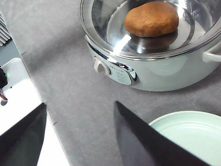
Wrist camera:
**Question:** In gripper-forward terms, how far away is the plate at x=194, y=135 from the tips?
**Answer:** 17.0 cm

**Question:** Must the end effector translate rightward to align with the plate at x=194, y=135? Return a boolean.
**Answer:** true

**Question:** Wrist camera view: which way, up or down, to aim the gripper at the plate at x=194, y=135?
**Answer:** down

